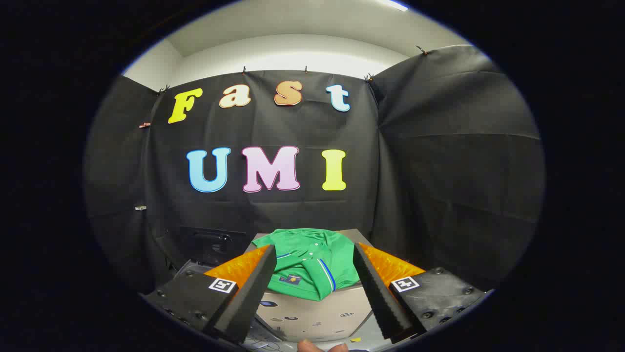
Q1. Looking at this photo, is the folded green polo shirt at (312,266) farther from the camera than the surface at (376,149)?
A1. No.

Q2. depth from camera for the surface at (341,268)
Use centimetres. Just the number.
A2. 32.9

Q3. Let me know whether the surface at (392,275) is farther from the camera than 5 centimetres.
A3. Yes.

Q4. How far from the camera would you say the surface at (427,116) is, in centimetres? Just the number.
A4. 70.2

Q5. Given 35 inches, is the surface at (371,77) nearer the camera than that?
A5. No.

